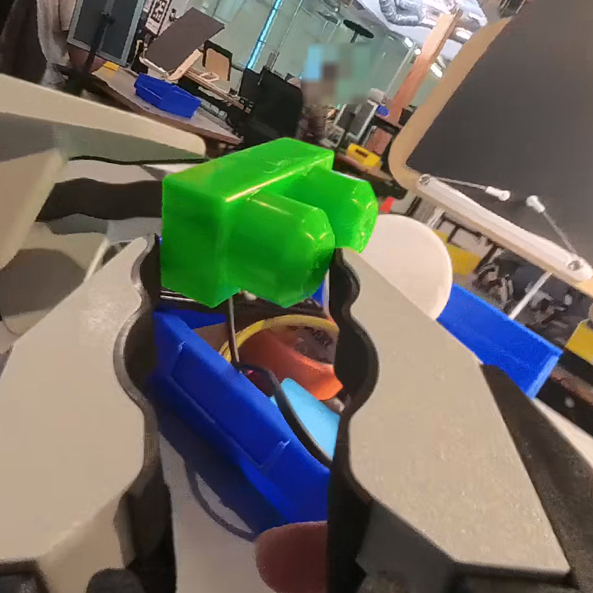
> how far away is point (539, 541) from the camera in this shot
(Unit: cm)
The camera is 6.9 cm from point (539, 541).
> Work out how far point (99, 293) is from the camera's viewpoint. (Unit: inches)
Estimated at 4.1 in.
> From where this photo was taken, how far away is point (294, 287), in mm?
Looks like 131 mm.
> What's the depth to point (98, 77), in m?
2.441 m, roughly.
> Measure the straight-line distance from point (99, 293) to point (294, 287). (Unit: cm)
About 4.7 cm, straight-line.
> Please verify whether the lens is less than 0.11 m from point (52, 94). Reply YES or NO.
NO
